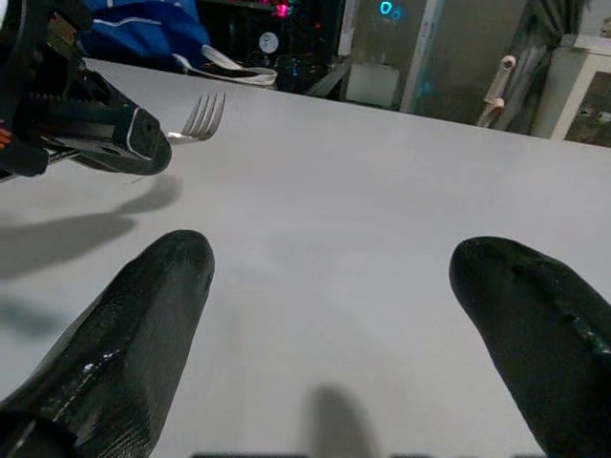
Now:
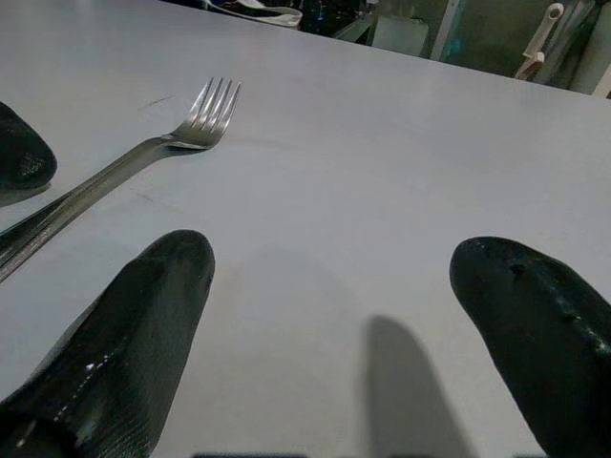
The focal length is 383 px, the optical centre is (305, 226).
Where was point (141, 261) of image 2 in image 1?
on the gripper
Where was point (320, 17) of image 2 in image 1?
[294, 73]
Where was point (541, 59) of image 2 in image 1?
[501, 105]
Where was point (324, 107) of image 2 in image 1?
[298, 172]
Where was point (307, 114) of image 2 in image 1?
[282, 181]
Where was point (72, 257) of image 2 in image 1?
hidden
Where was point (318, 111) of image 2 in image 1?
[292, 177]
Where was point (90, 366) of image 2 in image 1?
on the gripper
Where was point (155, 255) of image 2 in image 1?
on the gripper
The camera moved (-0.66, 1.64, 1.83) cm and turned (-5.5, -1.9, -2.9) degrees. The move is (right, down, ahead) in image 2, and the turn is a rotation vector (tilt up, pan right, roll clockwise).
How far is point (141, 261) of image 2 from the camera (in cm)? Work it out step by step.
Match in image 1: it moves with the camera, so can't triangulate
Depth by eye ≈ 8.0 cm
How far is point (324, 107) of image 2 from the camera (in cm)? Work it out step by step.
Match in image 1: (298, 172)
Lens distortion: small
With the camera's turn undone = (298, 172) rotated by (5.5, 1.9, 2.9) degrees = (314, 134)
Shift in y = 134 - 107 = 27 px
Pixels from centre = 134 - 226 = -92 px
Depth = (focal length * move down - pixels from centre * move ahead) / shift = (383 * 1.64 - (-92) * 1.83) / 27 = (628.12 - (-168.36)) / 27 = 796.48 / 27 = 29.5 cm
